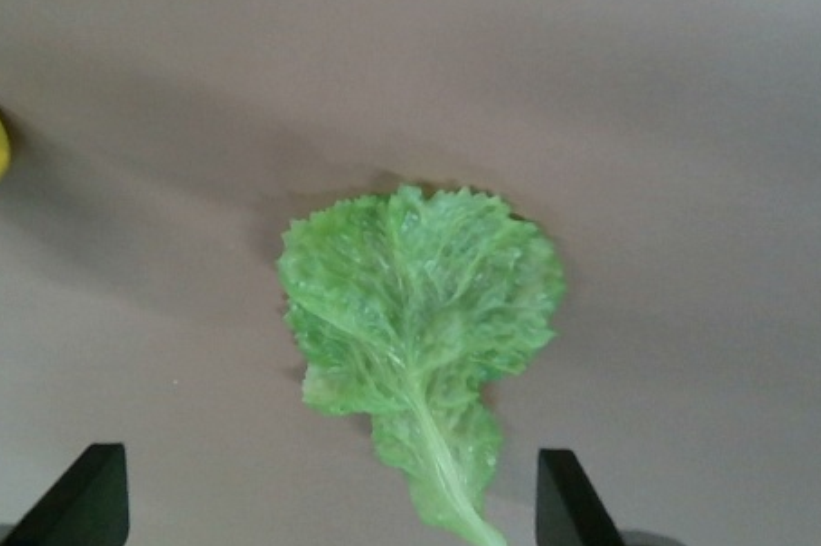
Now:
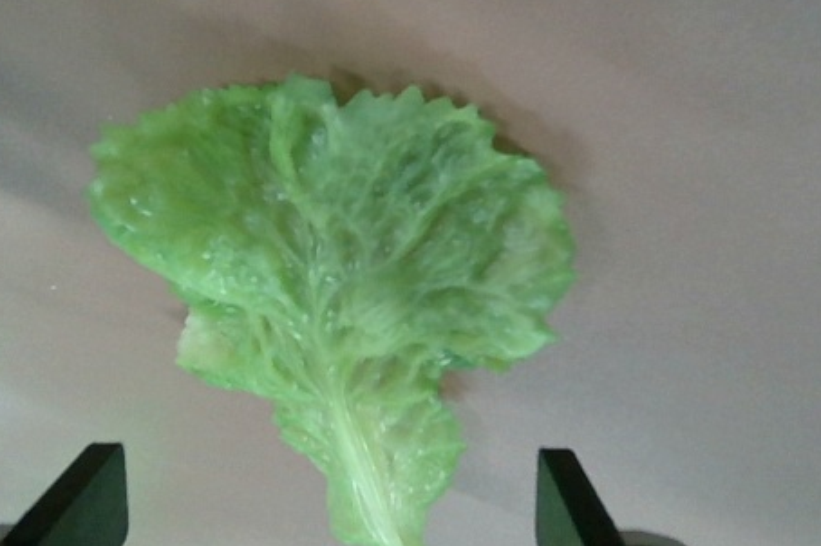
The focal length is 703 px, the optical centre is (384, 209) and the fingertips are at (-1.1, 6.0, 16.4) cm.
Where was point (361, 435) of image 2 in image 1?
[438, 432]
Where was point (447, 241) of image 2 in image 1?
[488, 279]
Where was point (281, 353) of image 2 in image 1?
[381, 378]
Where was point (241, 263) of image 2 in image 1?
[364, 305]
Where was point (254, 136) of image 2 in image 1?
[366, 228]
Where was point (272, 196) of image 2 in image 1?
[379, 264]
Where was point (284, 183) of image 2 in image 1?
[393, 250]
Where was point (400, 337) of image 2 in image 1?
[466, 344]
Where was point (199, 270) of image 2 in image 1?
[341, 310]
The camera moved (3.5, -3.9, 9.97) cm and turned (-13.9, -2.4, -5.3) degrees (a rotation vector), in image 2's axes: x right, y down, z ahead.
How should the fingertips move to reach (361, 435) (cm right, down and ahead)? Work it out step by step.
Same point in image 1: (438, 432)
Lens distortion: small
Corrected for the turn = (438, 432) rotated by (13.9, 2.4, 5.3) degrees = (452, 260)
Parallax in y = 260 - 435 = -175 px
Pixels from centre = 260 - 209 = 51 px
Depth = (focal length * move down - pixels from centre * move ahead) / parallax = (703 * (-3.9) - 51 * 9.97) / (-175) = (-2741.7 - 508.47) / (-175) = -3250.17 / (-175) = 18.6 cm
Right of the camera = (x - centre x) * depth / focal length = (361 - 384) * 18.6 / 703 = -0.6 cm
Down from the camera = (y - centre y) * depth / focal length = (435 - 209) * 18.6 / 703 = 6.0 cm
From the fingertips = (right, down, depth) - fingertips = (-0.6, 6.0, 18.6) - (-1.1, 6.0, 16.4) = (0.5, 0.0, 2.2) cm
Between the fingers? no
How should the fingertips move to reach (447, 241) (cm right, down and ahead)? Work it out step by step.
Same point in image 1: (488, 279)
Lens distortion: small
Corrected for the turn = (488, 279) rotated by (13.9, 2.4, 5.3) degrees = (520, 119)
Parallax in y = 119 - 241 = -122 px
Pixels from centre = 119 - 209 = -90 px
Depth = (focal length * move down - pixels from centre * move ahead) / parallax = (703 * (-3.9) - (-90) * 9.97) / (-122) = (-2741.7 - (-897.3)) / (-122) = -1844.4 / (-122) = 15.1 cm
Right of the camera = (x - centre x) * depth / focal length = (447 - 384) * 15.1 / 703 = 1.4 cm
Down from the camera = (y - centre y) * depth / focal length = (241 - 209) * 15.1 / 703 = 0.7 cm
From the fingertips = (right, down, depth) - fingertips = (1.4, 0.7, 15.1) - (-1.1, 6.0, 16.4) = (2.5, -5.3, -1.3) cm
Between the fingers? no
